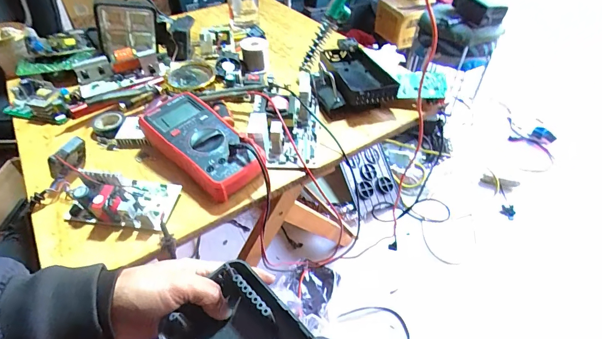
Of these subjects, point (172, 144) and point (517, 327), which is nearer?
point (172, 144)

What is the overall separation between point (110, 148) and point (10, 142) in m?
0.712

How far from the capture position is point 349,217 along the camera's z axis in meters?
1.052

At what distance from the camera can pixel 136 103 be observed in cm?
55.2

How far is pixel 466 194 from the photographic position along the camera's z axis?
1.127m

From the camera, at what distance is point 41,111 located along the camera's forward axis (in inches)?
21.04

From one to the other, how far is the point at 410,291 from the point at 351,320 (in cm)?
18.6

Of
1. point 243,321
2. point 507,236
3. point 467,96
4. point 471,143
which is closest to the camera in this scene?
point 243,321

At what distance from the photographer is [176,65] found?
64.0cm

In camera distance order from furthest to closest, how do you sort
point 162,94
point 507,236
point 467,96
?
point 467,96
point 507,236
point 162,94

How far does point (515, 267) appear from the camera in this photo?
96.3 centimetres

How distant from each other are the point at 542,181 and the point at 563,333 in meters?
0.541

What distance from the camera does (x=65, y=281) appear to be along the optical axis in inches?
11.61

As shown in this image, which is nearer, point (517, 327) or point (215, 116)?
point (215, 116)

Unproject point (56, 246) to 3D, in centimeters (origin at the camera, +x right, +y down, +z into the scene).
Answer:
(-28.3, 8.9, 39.2)

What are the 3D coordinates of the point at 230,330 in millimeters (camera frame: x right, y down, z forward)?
(-69, 158, 335)

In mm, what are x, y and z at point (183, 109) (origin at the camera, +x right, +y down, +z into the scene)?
(-169, -86, 490)

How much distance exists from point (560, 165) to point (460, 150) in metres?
0.372

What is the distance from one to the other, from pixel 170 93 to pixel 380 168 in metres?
0.750

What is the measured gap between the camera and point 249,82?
1.967 feet

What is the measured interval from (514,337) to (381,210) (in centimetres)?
46.2

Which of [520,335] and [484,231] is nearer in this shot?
[520,335]

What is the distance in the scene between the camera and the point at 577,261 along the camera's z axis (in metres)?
0.941
